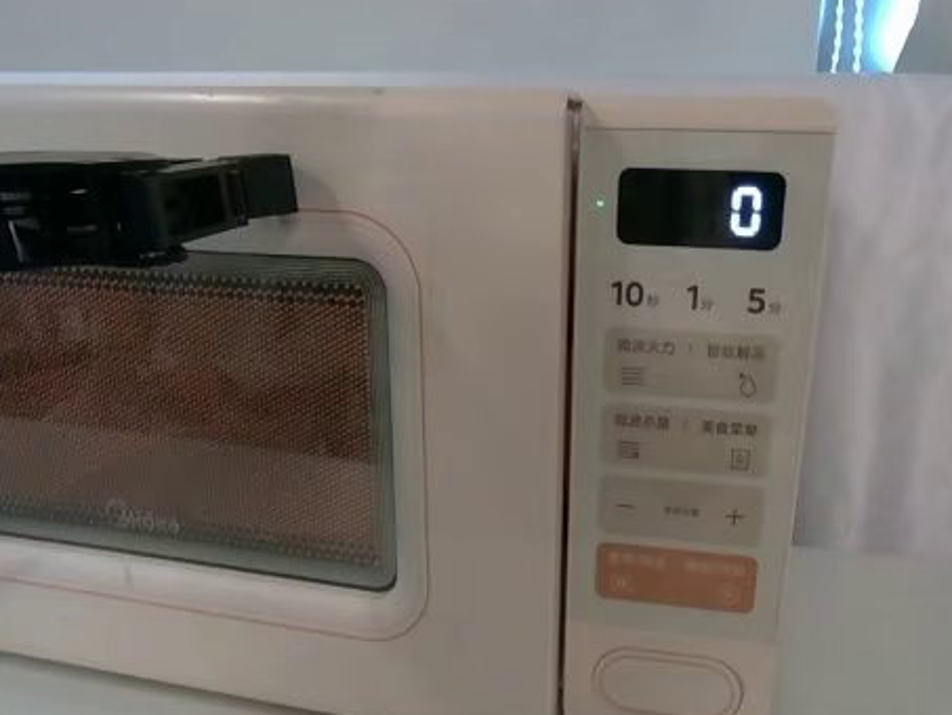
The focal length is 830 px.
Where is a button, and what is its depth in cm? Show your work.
Location: (646, 682)
Edge pixels: (594, 675), (740, 693)
Span in the image = √((740 - 594)² + (693 - 675)²) = 147 px
Real span ≈ 5.6 cm
Distance = focal length × real span / span in the image = 830 × 5.6 / 147 = 31.6 cm
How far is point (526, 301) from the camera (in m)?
0.28
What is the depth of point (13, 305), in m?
0.32
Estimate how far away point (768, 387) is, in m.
0.28
